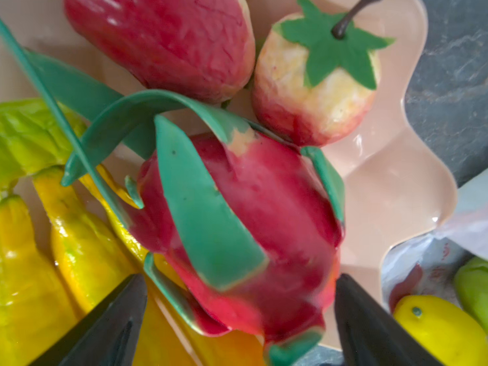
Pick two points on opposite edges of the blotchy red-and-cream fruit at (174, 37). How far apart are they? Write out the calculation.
Actual size ≈ 6.3 cm
Endpoints: (84, 37), (253, 37)
Size in pixels = 253 − 84 = 169 px
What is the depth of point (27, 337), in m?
0.100
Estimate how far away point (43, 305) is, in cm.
10.5
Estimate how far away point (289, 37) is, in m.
0.084
